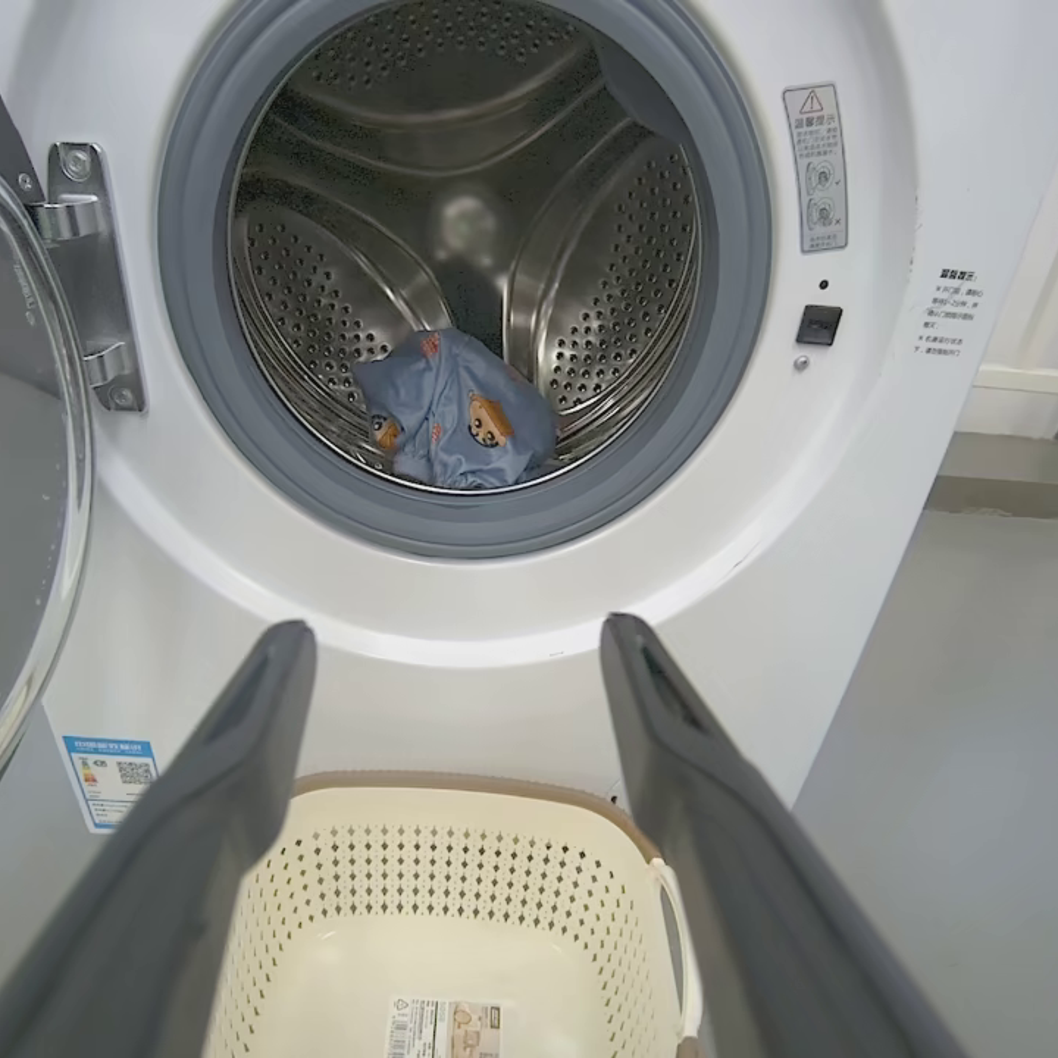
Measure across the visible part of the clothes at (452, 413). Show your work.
Real size ≈ 13.0 cm
Edges: (384, 445), (525, 380)
Apparent size = √((525 - 384)² + (445 - 380)²) = 155 px
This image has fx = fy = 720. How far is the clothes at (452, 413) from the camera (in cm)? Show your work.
Depth = focal length · real size / apparent size = 720 · 13.0 / 155 = 60.4 cm
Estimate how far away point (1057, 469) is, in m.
1.262
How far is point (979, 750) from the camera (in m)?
0.726
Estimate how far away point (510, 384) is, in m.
0.598
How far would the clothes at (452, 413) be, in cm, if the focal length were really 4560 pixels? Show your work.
Depth = focal length · real size / apparent size = 4560 · 13.0 / 155 = 382.5 cm
